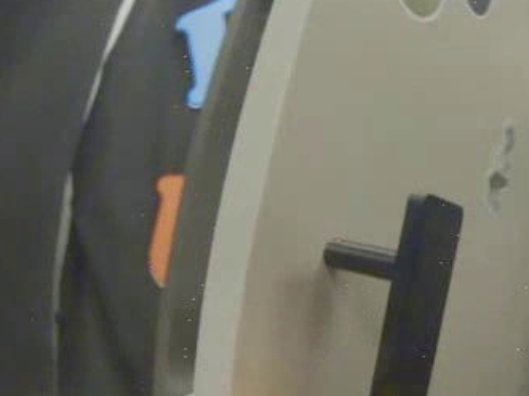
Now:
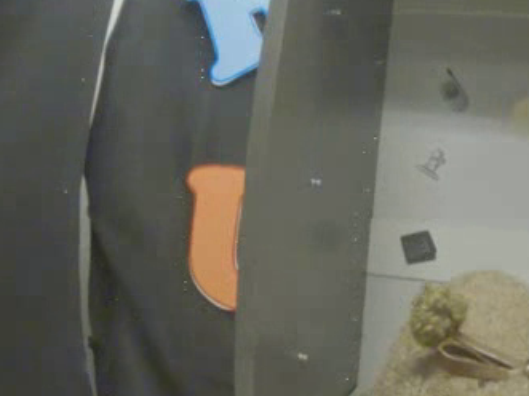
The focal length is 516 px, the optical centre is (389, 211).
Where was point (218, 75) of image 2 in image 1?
[193, 99]
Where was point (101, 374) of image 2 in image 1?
[63, 342]
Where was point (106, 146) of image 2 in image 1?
[93, 147]
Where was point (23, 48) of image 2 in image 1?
[33, 56]
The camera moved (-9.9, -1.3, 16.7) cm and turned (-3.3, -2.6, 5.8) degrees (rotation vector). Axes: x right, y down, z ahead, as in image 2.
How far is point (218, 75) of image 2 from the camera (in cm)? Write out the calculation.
Match in image 1: (193, 99)
Lens distortion: too large to triangulate
Estimated depth ≈ 94.6 cm
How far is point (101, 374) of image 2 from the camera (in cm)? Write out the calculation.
Match in image 1: (63, 342)
Lens distortion: too large to triangulate
Estimated depth ≈ 95.1 cm
